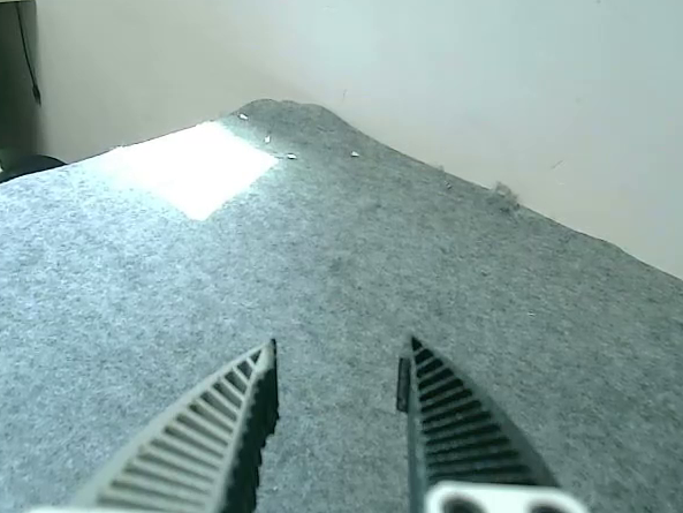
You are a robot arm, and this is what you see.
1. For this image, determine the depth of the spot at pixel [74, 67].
917 mm
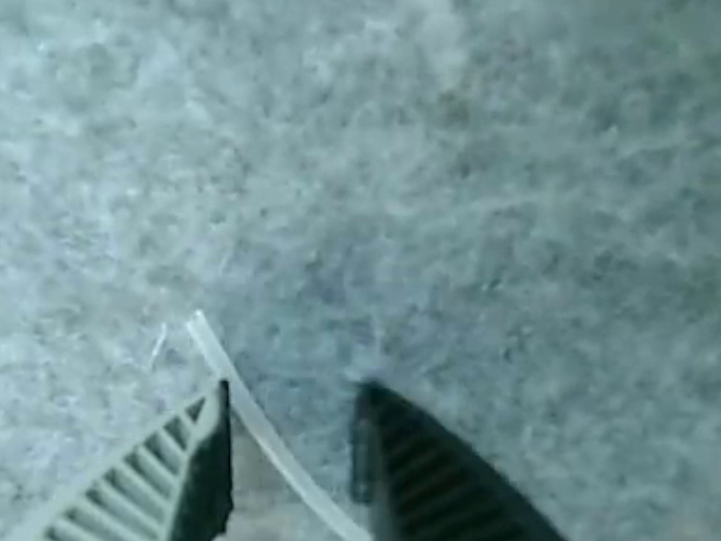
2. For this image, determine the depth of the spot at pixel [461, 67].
115 mm
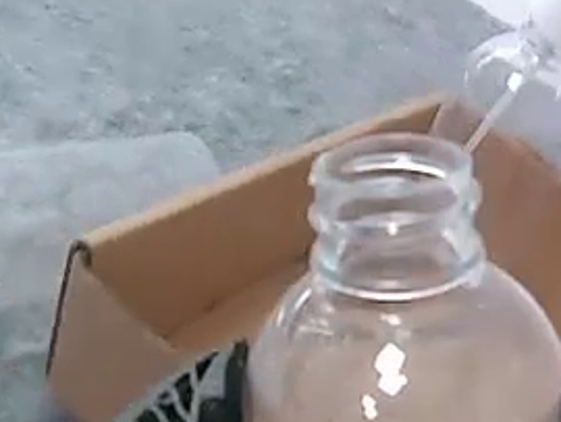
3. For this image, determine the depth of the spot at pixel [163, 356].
212 mm
